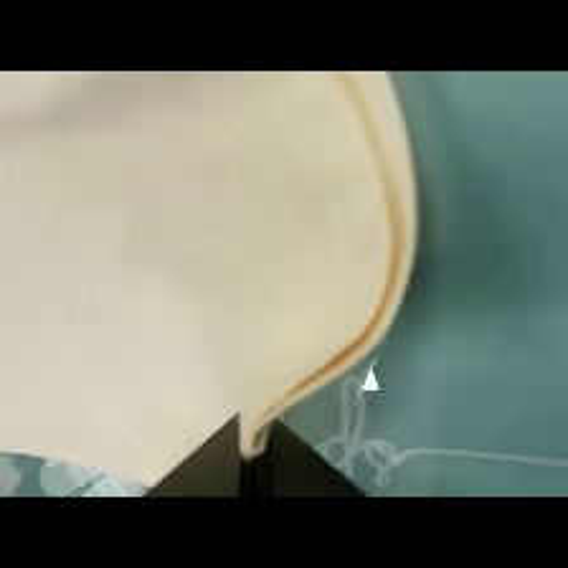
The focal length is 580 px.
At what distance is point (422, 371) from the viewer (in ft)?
0.562

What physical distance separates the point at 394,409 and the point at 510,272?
0.205 ft

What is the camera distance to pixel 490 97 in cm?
12.3

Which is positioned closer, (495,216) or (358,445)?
(495,216)

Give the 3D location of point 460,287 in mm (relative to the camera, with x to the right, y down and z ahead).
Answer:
(55, -7, 150)

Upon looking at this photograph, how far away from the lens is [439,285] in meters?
0.153

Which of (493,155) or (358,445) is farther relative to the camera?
(358,445)

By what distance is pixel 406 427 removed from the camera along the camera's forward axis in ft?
0.612

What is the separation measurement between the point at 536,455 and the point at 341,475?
63 millimetres

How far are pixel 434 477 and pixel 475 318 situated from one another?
6.6 centimetres

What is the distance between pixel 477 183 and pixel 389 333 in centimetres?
5.2

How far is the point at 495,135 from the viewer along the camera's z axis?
126mm

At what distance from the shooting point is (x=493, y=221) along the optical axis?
13.6 centimetres

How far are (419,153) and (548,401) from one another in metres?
0.075

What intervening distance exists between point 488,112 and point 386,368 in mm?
80

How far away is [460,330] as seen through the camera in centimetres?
15.7

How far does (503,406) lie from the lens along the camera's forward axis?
163 millimetres

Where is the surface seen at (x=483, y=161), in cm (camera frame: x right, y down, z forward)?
(5.3, -3.5, 13.0)

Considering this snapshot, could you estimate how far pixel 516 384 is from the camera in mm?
157

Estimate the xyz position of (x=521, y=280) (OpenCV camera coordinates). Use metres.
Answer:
(0.066, -0.009, 0.140)
